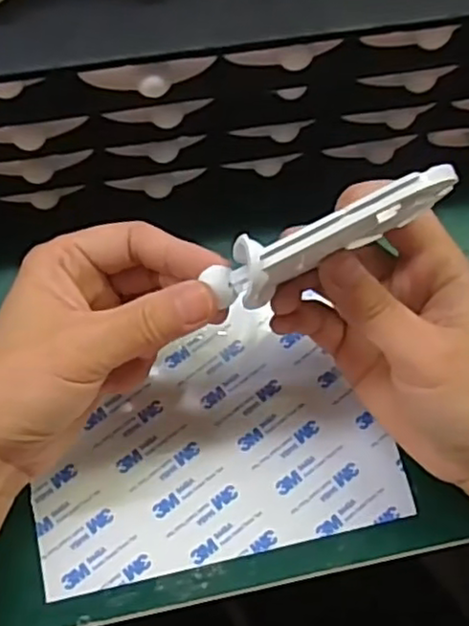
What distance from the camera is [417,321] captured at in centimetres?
26.2

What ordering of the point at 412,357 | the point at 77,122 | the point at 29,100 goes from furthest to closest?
the point at 77,122 > the point at 29,100 > the point at 412,357

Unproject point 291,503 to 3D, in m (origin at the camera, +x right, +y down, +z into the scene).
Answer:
(0.027, 0.091, 0.313)

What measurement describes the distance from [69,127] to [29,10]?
5.3cm

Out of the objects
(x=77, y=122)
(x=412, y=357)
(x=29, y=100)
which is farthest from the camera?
(x=77, y=122)

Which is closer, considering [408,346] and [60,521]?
[408,346]

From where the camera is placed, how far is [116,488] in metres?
0.311

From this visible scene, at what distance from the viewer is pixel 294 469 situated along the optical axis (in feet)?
1.046

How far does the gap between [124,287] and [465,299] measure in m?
0.140

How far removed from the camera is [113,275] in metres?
0.288

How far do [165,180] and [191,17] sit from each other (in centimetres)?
9.5

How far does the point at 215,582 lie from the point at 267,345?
11.8cm

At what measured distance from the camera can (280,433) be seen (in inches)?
12.82

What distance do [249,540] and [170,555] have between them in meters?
0.037

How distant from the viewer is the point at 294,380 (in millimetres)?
335

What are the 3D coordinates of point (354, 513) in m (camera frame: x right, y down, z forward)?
(0.056, 0.095, 0.312)

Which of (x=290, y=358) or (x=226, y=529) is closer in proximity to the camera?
(x=226, y=529)

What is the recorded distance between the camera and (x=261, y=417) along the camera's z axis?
0.328m

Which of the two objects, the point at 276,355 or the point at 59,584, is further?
the point at 276,355

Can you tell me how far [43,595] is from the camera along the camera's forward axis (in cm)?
29.1

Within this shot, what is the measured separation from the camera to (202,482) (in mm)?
314

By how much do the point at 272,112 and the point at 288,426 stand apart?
153mm

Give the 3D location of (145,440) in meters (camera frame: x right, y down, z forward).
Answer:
(-0.043, 0.063, 0.320)
